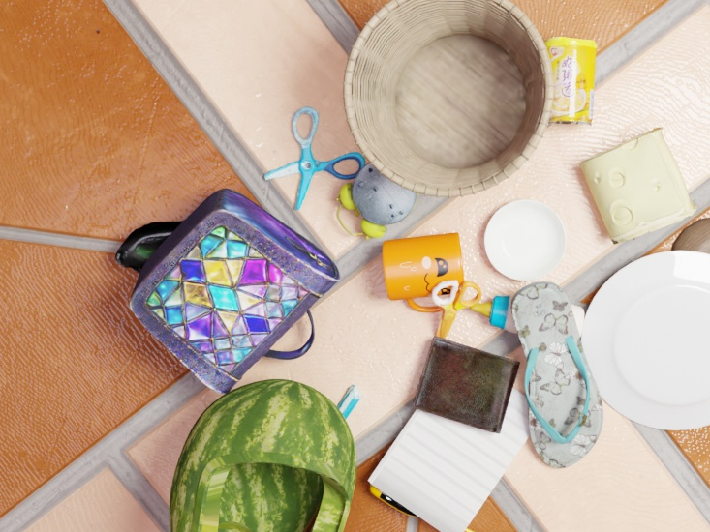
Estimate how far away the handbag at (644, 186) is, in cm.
110.2
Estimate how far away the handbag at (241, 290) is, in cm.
111.8
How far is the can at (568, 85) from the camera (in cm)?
109.9
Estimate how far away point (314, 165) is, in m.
1.151
